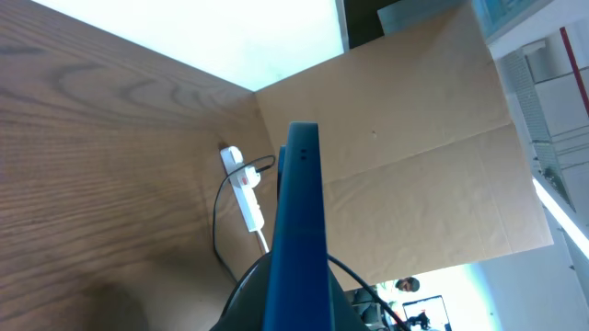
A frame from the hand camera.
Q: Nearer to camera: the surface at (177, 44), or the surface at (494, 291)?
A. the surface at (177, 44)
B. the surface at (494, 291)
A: A. the surface at (177, 44)
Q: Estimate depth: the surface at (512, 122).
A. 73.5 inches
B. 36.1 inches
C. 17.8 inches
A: B. 36.1 inches
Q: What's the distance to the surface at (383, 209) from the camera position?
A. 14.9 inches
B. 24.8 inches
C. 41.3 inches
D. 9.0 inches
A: C. 41.3 inches
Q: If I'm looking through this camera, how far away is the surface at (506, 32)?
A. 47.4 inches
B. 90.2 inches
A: B. 90.2 inches
